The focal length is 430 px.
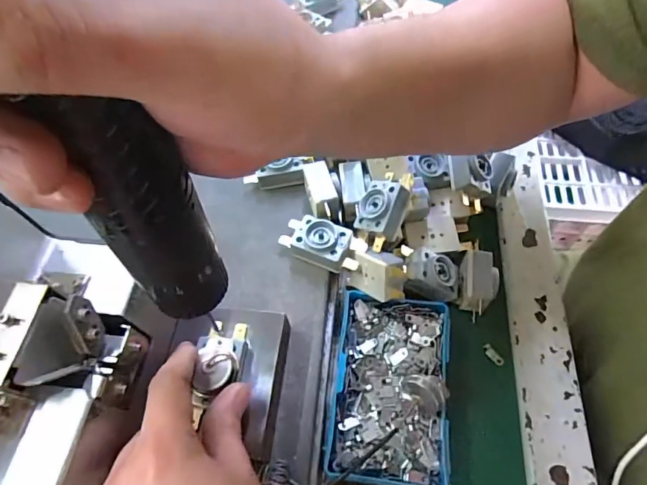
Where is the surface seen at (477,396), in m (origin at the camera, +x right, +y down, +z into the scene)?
(0.105, 0.105, 0.291)

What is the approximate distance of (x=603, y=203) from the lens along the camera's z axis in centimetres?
59.9

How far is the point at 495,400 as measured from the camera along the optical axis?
0.944 ft

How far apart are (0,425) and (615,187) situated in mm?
717

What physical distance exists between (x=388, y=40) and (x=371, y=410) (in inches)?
8.55

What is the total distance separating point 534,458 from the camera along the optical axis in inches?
10.33

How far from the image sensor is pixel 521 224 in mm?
345

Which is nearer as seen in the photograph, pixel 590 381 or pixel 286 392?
pixel 286 392

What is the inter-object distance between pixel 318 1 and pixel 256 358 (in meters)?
0.358

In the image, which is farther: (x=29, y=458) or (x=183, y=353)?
(x=183, y=353)

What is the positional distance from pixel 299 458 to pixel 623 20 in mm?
289

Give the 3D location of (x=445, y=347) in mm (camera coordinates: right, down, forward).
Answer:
(81, 69, 282)

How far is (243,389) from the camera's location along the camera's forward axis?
22.4cm

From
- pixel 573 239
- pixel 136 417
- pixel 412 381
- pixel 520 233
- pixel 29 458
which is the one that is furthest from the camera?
pixel 573 239

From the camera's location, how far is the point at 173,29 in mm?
88

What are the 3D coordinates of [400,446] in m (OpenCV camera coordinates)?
(0.047, 0.124, 0.261)

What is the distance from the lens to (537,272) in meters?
0.324

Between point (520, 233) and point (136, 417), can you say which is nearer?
point (136, 417)

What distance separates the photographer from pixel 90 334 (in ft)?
0.652

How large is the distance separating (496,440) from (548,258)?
14.3 centimetres

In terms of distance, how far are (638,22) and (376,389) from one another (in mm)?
249

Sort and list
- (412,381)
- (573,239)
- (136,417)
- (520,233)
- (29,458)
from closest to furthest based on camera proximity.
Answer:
(29,458), (136,417), (412,381), (520,233), (573,239)

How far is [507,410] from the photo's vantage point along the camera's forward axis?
0.283 meters
